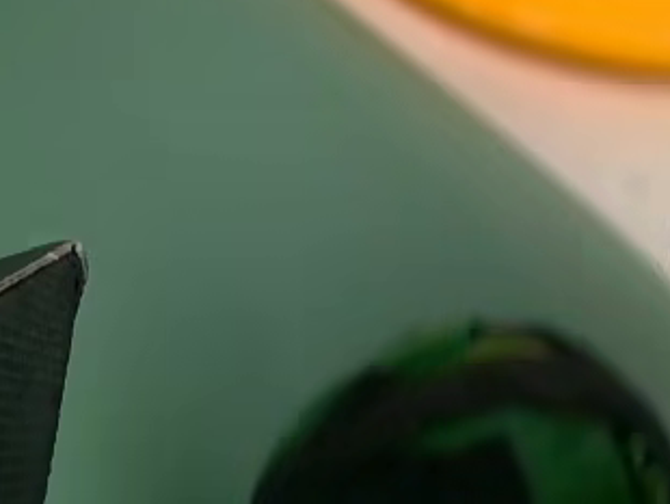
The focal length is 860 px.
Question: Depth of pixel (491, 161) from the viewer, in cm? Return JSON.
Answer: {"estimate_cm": 19.4}

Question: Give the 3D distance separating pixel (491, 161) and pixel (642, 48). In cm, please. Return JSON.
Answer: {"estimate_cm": 5.4}

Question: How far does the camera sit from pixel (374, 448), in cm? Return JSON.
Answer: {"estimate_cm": 9.6}

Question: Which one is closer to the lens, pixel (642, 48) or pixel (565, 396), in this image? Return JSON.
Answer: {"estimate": "pixel (565, 396)"}

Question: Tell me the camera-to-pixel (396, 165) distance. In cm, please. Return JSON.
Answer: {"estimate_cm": 18.9}

